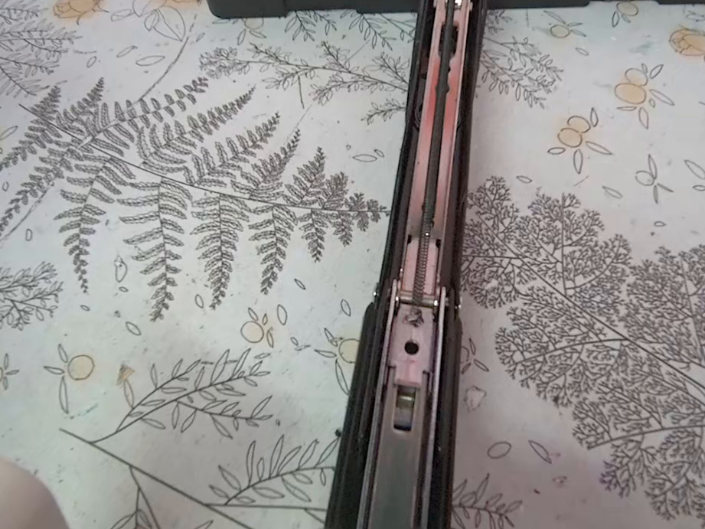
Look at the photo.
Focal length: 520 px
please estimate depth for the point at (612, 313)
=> 171 millimeters
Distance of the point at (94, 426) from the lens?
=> 163 millimeters
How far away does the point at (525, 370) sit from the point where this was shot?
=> 164 millimeters
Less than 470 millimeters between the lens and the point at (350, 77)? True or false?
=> True
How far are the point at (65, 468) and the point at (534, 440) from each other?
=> 142 millimeters
